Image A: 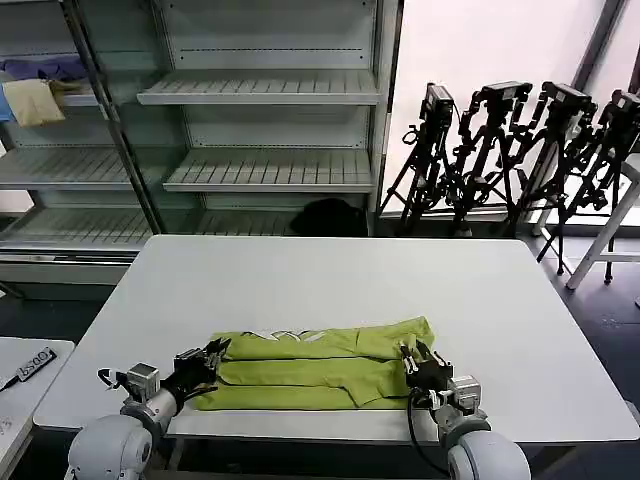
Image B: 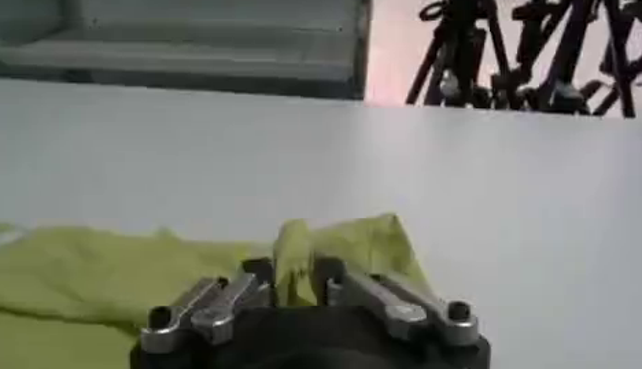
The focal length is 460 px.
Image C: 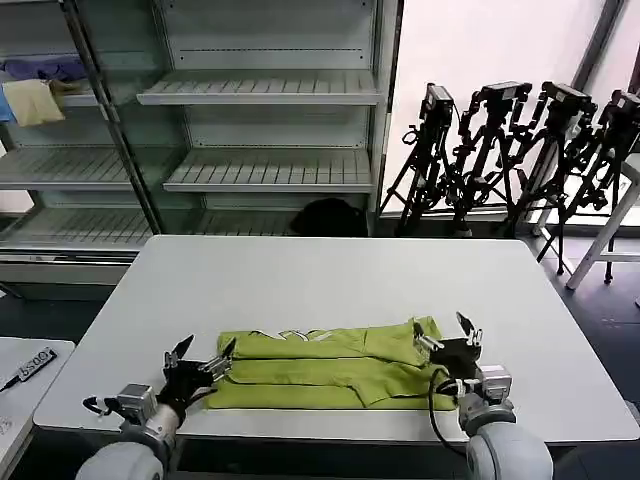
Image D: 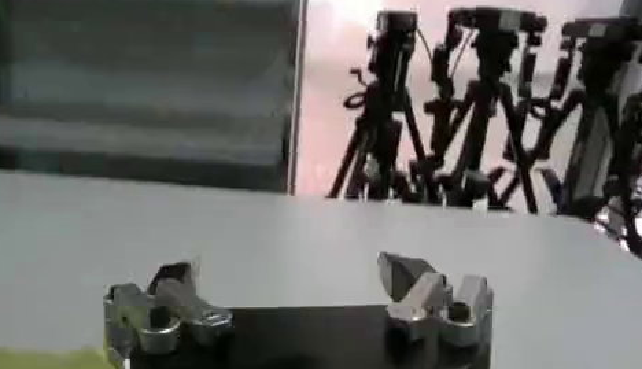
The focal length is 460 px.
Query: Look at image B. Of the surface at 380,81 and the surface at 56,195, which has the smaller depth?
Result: The surface at 56,195.
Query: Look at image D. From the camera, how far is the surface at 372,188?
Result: 1113mm.
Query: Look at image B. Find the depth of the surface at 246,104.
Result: 566mm.
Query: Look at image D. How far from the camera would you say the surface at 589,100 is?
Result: 1200mm.
